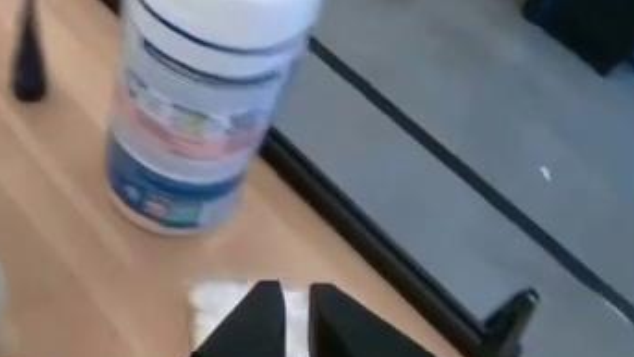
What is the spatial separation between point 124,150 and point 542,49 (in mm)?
2551

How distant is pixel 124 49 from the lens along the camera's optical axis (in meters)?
0.34

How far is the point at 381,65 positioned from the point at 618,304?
1.06 metres

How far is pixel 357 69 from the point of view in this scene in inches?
83.40

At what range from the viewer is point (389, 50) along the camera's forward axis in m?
2.25

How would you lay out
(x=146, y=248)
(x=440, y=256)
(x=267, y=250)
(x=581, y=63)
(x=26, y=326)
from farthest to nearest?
(x=581, y=63) → (x=440, y=256) → (x=267, y=250) → (x=146, y=248) → (x=26, y=326)

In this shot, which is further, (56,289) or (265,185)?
(265,185)

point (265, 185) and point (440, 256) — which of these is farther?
point (440, 256)

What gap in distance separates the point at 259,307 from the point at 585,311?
188.0 centimetres

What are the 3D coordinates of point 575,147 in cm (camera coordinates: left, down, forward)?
(-91.7, -10.9, 228.2)

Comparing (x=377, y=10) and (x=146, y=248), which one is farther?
(x=377, y=10)

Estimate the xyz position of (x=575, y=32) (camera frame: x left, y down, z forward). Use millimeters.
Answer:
(-1066, -605, 2677)

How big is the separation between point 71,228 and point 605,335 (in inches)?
66.87

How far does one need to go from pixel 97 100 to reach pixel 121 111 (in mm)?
139

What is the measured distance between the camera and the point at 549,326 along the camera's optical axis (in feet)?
5.55

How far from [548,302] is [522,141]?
0.65 metres

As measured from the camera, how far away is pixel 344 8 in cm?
233.5

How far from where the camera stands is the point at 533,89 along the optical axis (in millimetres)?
2430

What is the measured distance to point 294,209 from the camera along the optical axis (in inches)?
19.45

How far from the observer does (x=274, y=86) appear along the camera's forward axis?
0.35m

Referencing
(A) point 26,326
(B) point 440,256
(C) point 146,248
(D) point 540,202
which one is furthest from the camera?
(D) point 540,202

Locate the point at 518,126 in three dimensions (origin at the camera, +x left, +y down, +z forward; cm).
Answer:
(-70.3, -18.0, 223.6)

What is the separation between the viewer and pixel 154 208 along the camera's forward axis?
407mm
